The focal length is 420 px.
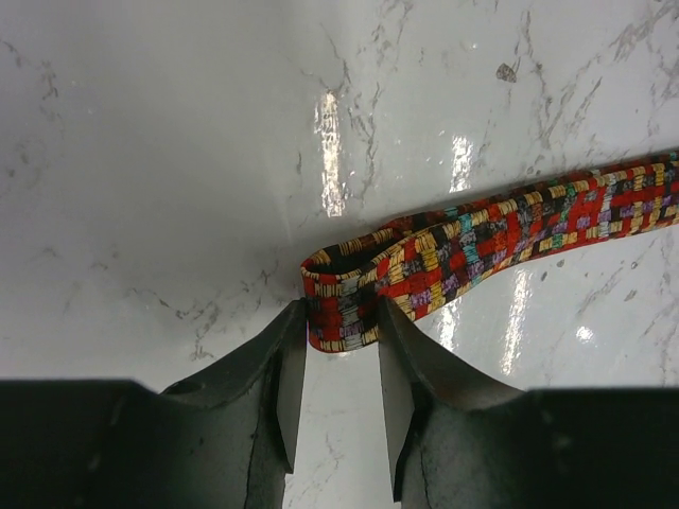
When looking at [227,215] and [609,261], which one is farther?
[609,261]

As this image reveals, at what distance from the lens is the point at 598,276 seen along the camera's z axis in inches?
9.47

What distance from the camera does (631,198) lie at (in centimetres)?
20.2

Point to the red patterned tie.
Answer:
(499,239)

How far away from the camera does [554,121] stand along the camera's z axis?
176 mm

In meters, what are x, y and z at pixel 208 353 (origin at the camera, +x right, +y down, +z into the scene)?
(-0.050, 0.036, 0.152)

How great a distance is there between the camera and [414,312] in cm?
15.8

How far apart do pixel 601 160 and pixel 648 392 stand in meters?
0.201

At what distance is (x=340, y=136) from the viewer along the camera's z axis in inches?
5.47

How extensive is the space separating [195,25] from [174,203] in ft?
0.162

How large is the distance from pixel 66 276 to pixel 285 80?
0.286ft

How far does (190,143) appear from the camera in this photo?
121 millimetres

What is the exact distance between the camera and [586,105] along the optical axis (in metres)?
0.180

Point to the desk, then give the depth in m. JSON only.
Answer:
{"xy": [160, 160], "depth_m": 0.119}

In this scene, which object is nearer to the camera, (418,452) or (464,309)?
(418,452)

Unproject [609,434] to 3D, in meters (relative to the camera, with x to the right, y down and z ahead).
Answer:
(0.020, 0.014, 0.032)

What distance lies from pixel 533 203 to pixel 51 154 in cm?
16.9

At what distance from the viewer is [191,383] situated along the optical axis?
7.6 centimetres
